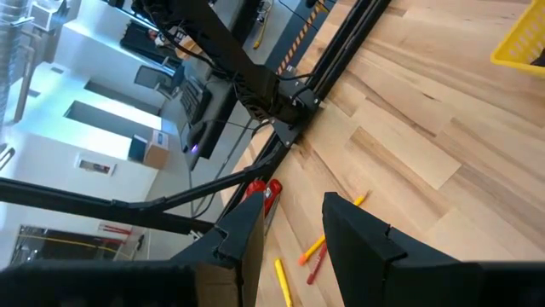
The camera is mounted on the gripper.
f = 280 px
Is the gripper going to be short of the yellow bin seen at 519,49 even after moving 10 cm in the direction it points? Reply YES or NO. YES
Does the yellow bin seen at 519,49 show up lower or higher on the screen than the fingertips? The yellow bin seen at 519,49 is higher in the picture.
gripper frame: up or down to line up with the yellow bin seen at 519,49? In the gripper's frame, pointing straight at the yellow bin seen at 519,49 requires the gripper to move up.
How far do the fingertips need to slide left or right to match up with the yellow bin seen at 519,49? For the yellow bin seen at 519,49: 9.6 in to the right.
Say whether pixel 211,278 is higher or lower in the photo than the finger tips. Pixel 211,278 is lower in the photo.
